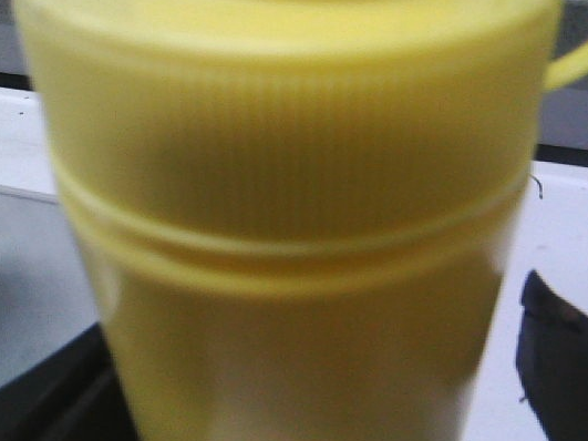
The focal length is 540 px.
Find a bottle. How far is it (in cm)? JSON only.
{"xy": [291, 116], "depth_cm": 12.7}
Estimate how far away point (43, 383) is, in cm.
8.1
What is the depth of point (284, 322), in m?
0.099
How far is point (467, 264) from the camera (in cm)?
15.8
